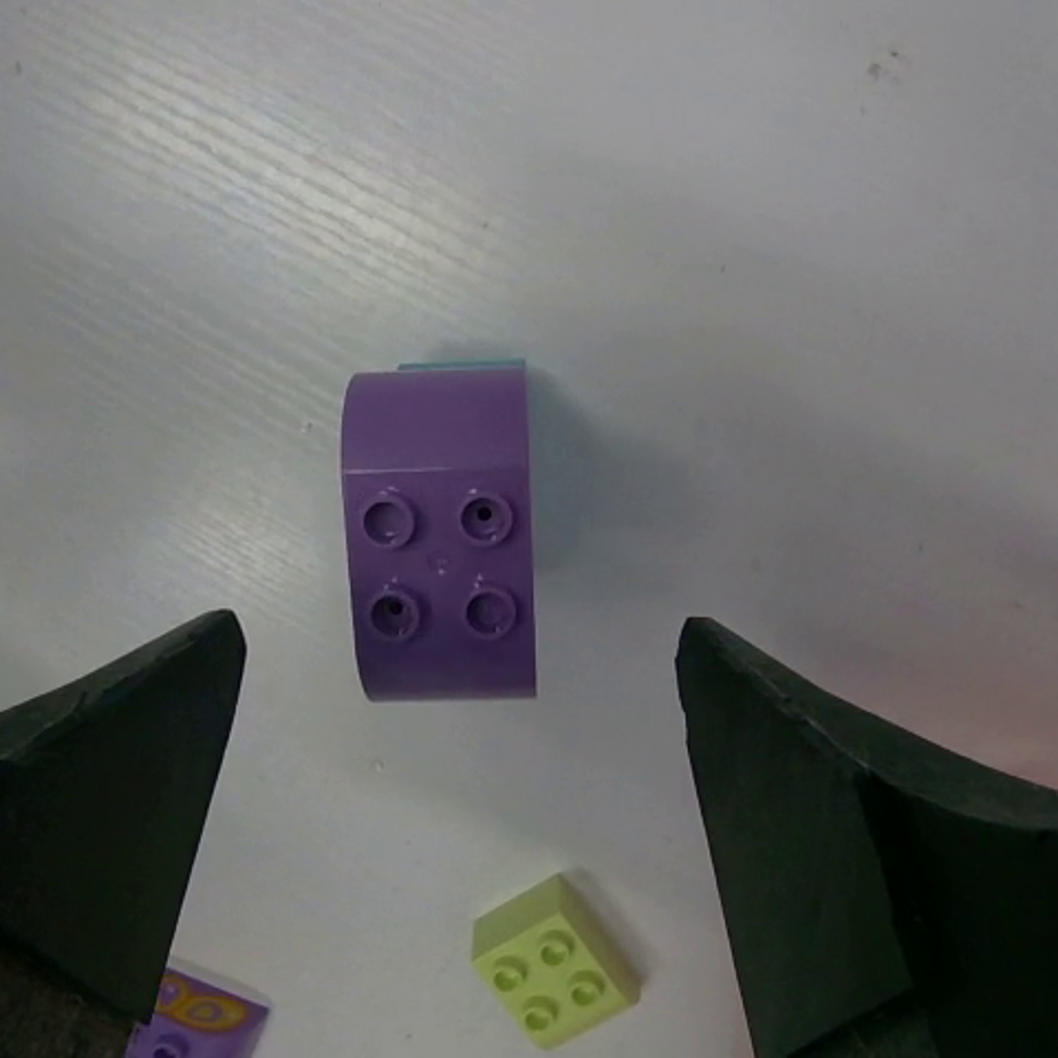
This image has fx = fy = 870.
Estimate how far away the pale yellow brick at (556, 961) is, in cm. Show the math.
True size ~ 3.6 cm
Endpoints: (501, 1001), (602, 929)
Size in the image = sqrt((602 - 501)**2 + (1001 - 929)**2) = 124 px
Depth = focal length * true size / size in the image = 870 * 3.6 / 124 = 25.3 cm
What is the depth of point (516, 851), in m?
0.256
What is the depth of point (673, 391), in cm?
22.7
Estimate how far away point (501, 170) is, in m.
0.217
